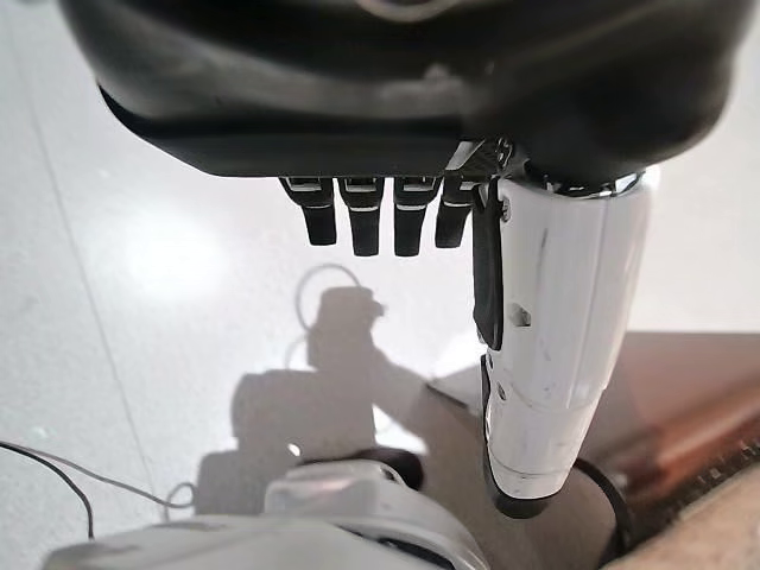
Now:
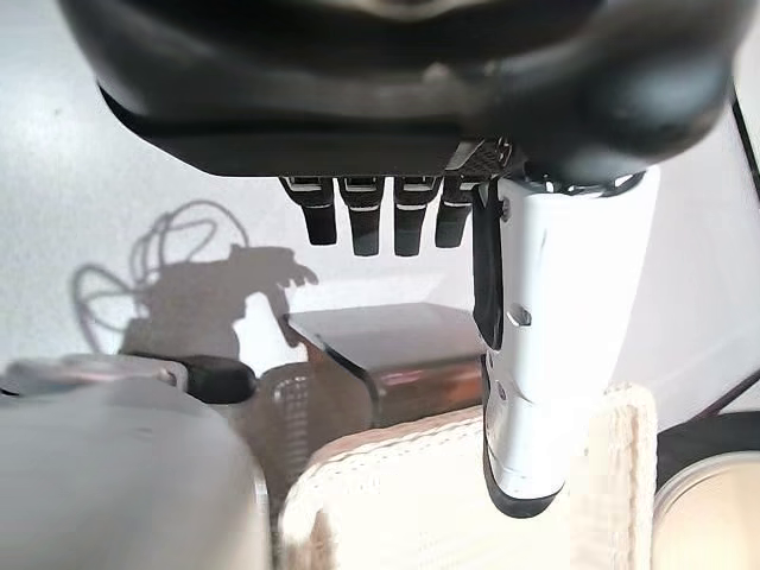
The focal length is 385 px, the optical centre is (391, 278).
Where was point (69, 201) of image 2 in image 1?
[221, 322]
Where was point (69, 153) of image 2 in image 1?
[212, 280]
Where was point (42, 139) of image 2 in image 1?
[190, 275]
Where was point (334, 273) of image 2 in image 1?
[466, 326]
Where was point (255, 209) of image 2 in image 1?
[375, 283]
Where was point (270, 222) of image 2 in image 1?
[391, 292]
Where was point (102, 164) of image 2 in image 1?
[240, 281]
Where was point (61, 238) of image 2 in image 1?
[221, 356]
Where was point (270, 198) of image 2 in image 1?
[386, 269]
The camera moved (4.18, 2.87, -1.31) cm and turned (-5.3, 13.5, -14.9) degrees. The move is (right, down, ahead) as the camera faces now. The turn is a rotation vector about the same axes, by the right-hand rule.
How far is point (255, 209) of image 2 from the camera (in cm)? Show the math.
Same point in image 1: (375, 283)
Lens distortion: small
Without the rotation = (375, 283) rotated by (5.3, -13.5, 14.9) degrees = (286, 230)
Disparity in x = 286 - 255 = 31 px
Pixels from centre = 286 - 391 = -105 px
Depth = (focal length × move right - pixels from centre × move ahead) / disparity = (385 × 4.18 - (-105) × (-1.31)) / 31 = (1609.3 - 137.55) / 31 = 1471.75 / 31 = 47.5 cm
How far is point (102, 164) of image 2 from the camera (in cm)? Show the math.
Same point in image 1: (240, 281)
Lens distortion: small
Without the rotation = (240, 281) rotated by (5.3, -13.5, 14.9) degrees = (131, 186)
Disparity in x = 131 - 102 = 29 px
Pixels from centre = 131 - 391 = -260 px
Depth = (focal length × move right - pixels from centre × move ahead) / disparity = (385 × 4.18 - (-260) × (-1.31)) / 29 = (1609.3 - 340.6) / 29 = 1268.7 / 29 = 43.7 cm
